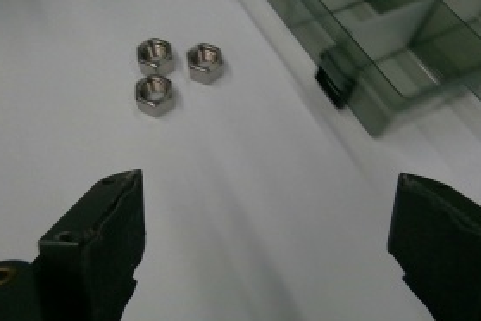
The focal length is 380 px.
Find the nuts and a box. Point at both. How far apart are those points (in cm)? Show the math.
Nuts: pixel (168, 71), depth ≈ 23.0 cm
Box: pixel (419, 37), depth ≈ 23.0 cm
Gap in the image plane ≈ 15.7 cm
Depth gap = 23.0 - 23.0 = 0.0 cm
Total distance = sqrt(gap in the image plane^2 + depth gap^2) = sqrt(15.7^2 + 0.0^2) = 15.7 cm
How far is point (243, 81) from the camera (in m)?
0.230
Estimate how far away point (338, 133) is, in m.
0.215
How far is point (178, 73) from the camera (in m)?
0.233
